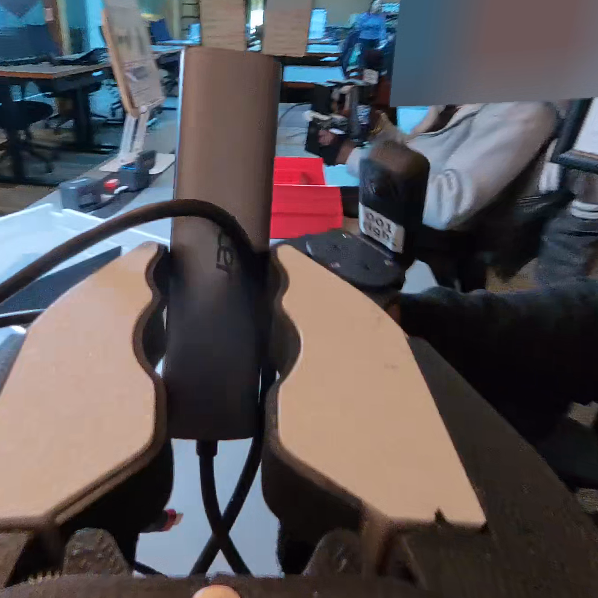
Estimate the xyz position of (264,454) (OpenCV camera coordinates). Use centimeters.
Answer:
(-0.6, 2.4, 7.8)

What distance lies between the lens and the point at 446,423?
0.269ft

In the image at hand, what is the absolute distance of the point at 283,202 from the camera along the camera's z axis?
847 mm

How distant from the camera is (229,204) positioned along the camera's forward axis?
12.3cm

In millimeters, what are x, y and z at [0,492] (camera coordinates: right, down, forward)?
(-40, 26, 60)

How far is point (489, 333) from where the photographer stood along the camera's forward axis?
18.76 inches

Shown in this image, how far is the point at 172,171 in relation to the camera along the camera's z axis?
1.24 meters

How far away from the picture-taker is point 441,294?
47.4cm

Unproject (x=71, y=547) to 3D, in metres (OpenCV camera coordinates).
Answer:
(-0.028, 0.030, 0.056)

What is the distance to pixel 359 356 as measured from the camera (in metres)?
0.09

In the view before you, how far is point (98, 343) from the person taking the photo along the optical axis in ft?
0.28

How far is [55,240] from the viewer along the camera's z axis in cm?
61.7
